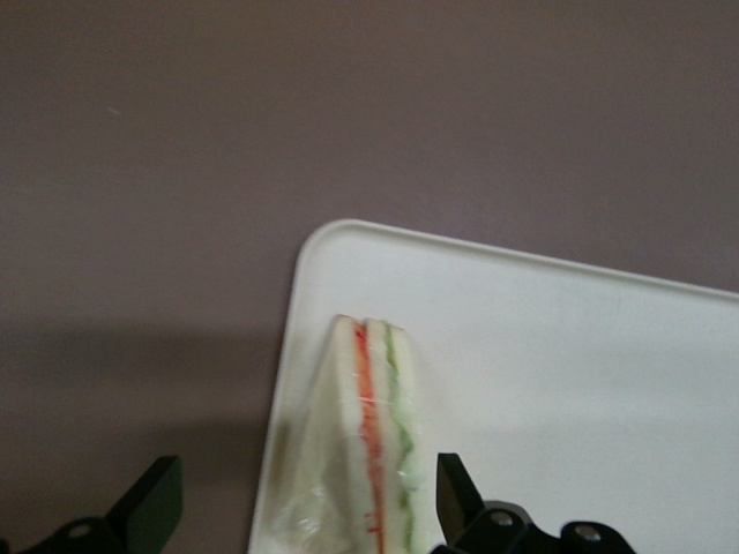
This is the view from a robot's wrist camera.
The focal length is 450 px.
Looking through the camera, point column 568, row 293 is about 318 mm away.
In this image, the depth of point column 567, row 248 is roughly 321 mm.
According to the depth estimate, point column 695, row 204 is 335 mm from the camera.
